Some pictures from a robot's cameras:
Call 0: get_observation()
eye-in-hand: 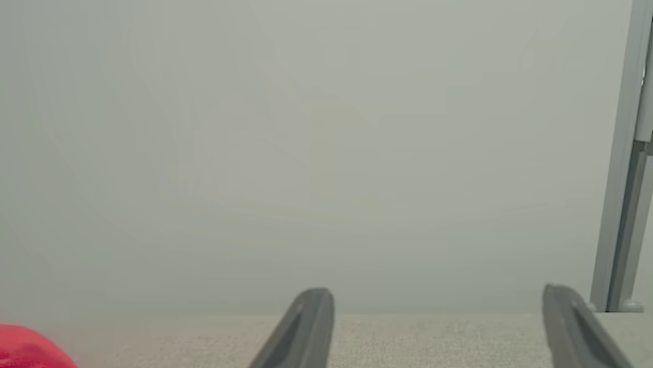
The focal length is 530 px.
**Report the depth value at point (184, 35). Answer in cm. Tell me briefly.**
About 71.2 centimetres from the camera.

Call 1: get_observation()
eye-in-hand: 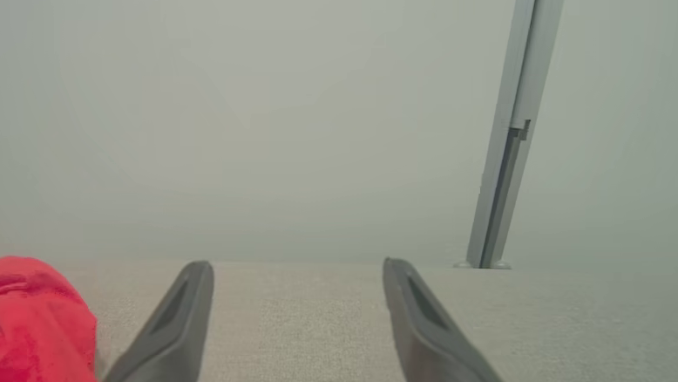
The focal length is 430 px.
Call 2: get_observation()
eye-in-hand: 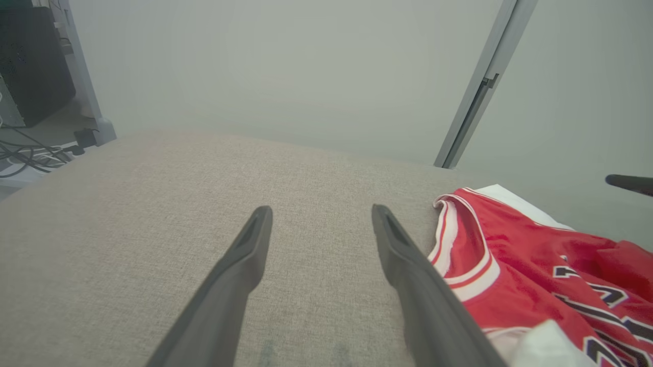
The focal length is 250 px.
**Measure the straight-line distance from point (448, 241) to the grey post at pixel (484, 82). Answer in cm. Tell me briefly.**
Estimated: 55.8 centimetres.

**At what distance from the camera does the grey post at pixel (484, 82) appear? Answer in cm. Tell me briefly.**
60.1 centimetres, roughly.

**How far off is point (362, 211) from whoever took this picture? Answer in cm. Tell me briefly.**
Close to 27.6 centimetres.

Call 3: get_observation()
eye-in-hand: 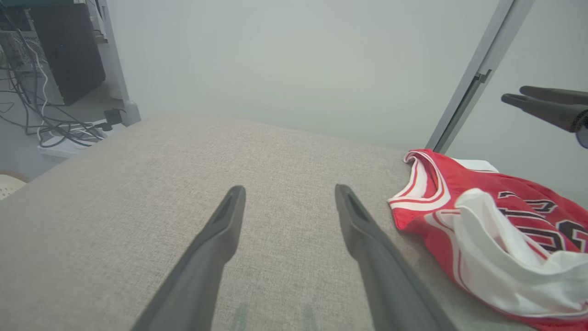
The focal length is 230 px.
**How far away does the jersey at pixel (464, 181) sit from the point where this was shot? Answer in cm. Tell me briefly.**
It's roughly 31.1 centimetres from the lens.

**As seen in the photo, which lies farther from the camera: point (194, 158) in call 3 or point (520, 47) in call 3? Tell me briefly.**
Point (520, 47) in call 3, I'd say.

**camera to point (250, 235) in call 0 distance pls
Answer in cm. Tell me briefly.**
Its depth is about 76.0 centimetres.

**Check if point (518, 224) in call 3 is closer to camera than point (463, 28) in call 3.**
Yes

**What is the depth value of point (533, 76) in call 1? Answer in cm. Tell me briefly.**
I'd estimate 72.9 centimetres.

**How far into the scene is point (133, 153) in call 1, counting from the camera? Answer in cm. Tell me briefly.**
That's 69.8 centimetres.

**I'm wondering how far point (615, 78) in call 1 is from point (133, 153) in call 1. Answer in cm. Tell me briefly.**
The distance is about 79.5 centimetres.

